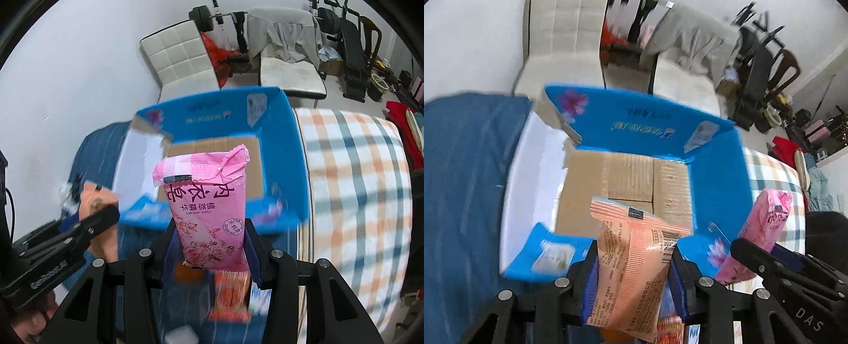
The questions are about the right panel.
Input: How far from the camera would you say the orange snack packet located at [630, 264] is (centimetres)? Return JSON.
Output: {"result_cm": 10}
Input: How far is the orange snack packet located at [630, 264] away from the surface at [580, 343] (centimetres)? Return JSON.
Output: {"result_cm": 26}
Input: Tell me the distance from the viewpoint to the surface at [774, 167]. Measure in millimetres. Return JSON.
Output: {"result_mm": 487}
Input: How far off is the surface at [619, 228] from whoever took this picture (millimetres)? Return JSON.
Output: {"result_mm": 102}
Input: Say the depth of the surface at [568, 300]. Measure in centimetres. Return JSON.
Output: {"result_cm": 6}
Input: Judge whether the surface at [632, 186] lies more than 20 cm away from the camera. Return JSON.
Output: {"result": true}
